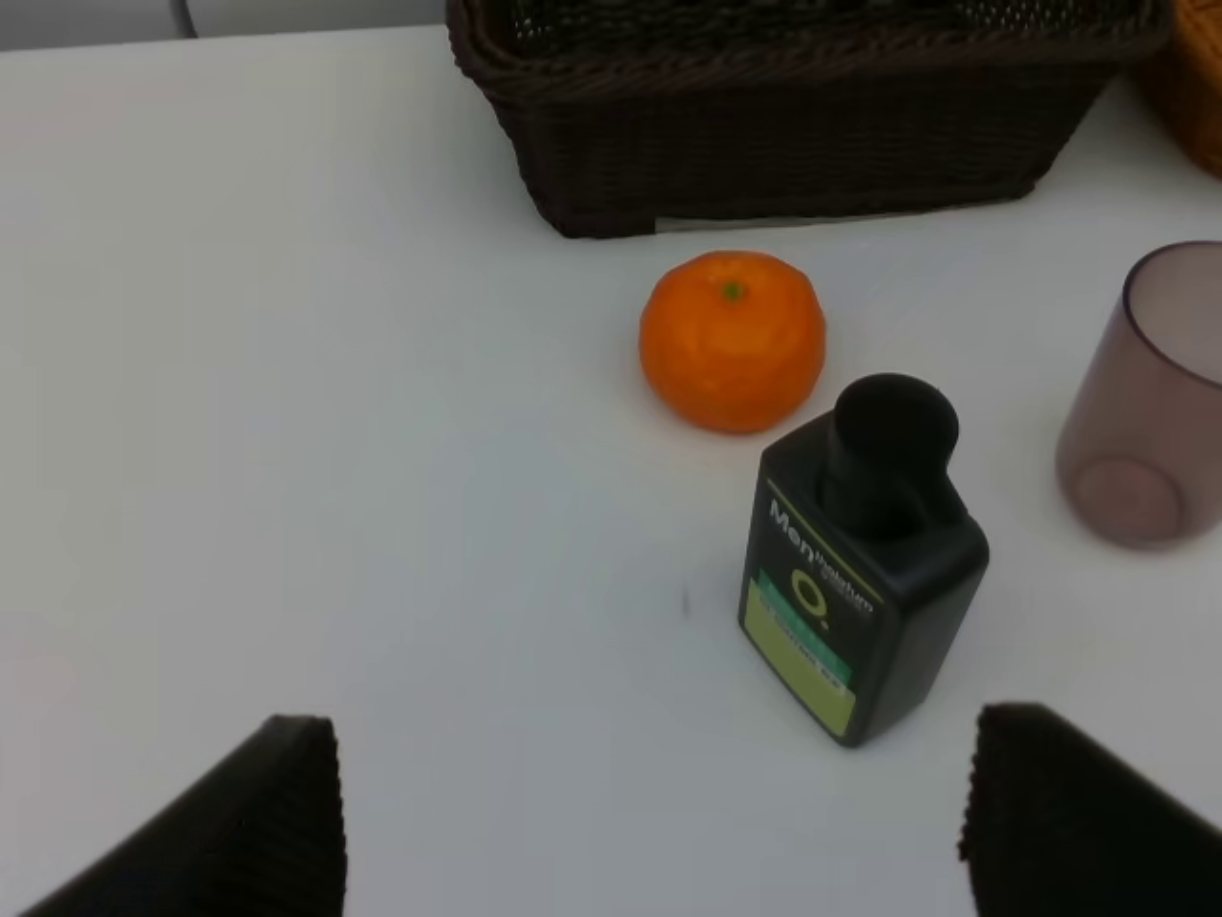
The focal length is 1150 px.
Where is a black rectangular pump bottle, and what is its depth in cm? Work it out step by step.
Position in the image: (860, 575)
Edges: (784, 437), (948, 648)
Size in the image = sqrt((948 - 784)**2 + (648 - 437)**2) = 267 px
True size ~ 8.1 cm
Distance from the camera = focal length * true size / size in the image = 1150 * 8.1 / 267 = 34.9 cm
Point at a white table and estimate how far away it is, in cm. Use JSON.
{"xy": [289, 383], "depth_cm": 48.0}
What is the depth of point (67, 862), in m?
0.362
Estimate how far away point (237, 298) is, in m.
0.508
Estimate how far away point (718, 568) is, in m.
0.429
